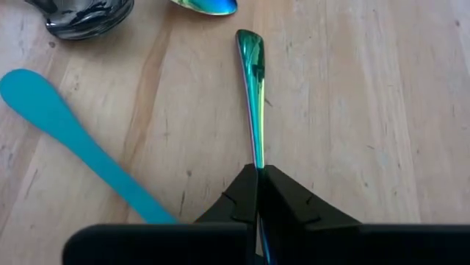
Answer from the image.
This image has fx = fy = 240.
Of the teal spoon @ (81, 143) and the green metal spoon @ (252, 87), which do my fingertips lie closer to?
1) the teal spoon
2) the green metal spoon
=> 2)
